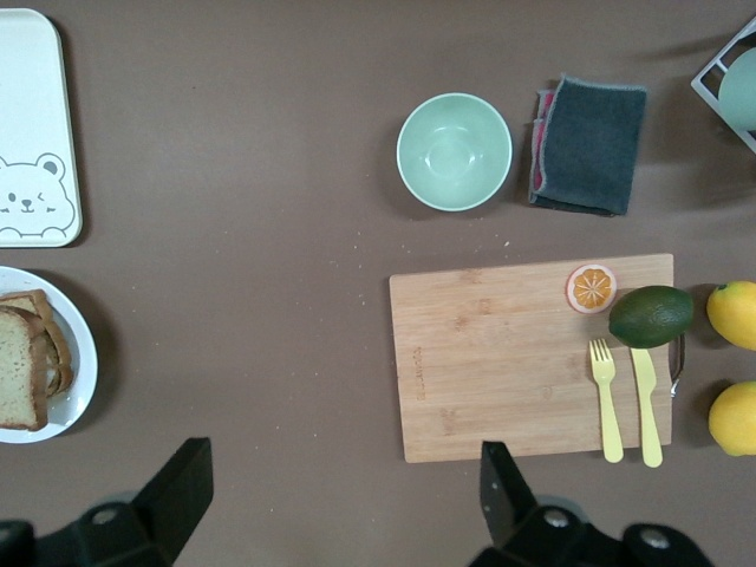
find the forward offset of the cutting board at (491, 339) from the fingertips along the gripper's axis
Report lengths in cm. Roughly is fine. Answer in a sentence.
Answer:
In the gripper's forward direction, the gap from the tips to the cutting board at (491, 339) measures 38 cm.
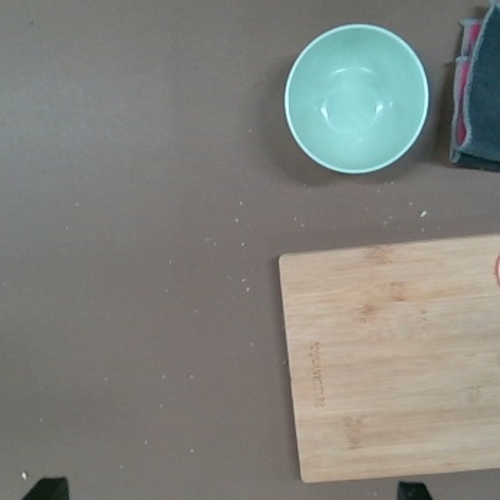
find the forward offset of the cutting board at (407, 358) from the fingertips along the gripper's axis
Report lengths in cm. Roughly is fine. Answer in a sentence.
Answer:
In the gripper's forward direction, the gap from the tips to the cutting board at (407, 358) measures 38 cm.
